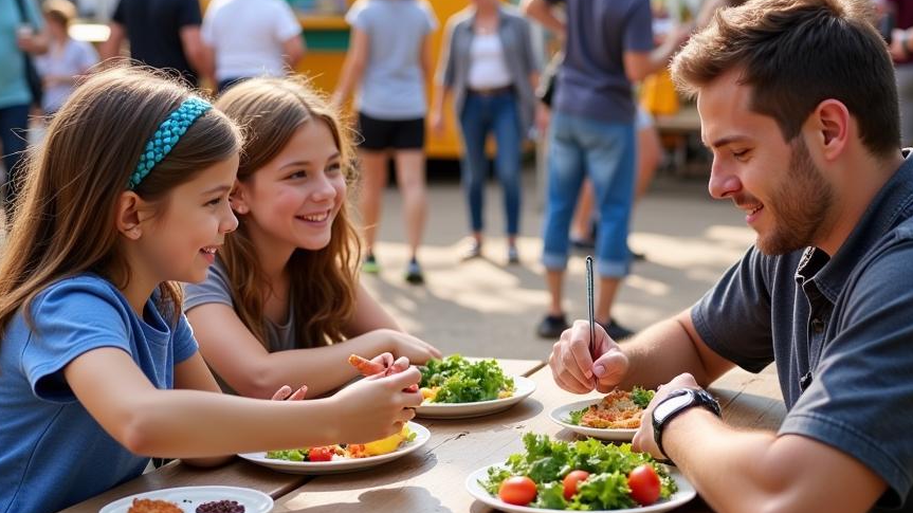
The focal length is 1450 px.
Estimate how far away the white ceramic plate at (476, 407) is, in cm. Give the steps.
Edge pixels: (417, 416), (535, 386)
Physical span ≈ 24.3 cm
Apparent span = √((535 − 417)² + (416 − 386)²) = 122 px
Distance from the camera = focal length × physical span ÷ apparent span = 1450 × 24.3 ÷ 122 = 288.8 cm
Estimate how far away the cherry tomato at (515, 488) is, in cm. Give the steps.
Edge pixels: (498, 491), (537, 491)
Physical span ≈ 6.0 cm
Apparent span = 537 − 498 = 39 px
Distance from the camera = focal length × physical span ÷ apparent span = 1450 × 6.0 ÷ 39 = 223.1 cm
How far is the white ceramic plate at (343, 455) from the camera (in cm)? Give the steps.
Edge pixels: (256, 465), (430, 431)
Physical span ≈ 30.2 cm
Apparent span = √((430 − 256)² + (465 − 431)²) = 177 px
Distance from the camera = focal length × physical span ÷ apparent span = 1450 × 30.2 ÷ 177 = 247.4 cm
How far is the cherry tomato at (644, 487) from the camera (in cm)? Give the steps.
Edge pixels: (644, 463), (644, 506)
Physical span ≈ 6.5 cm
Apparent span = 506 − 463 = 43 px
Distance from the camera = focal length × physical span ÷ apparent span = 1450 × 6.5 ÷ 43 = 219.2 cm
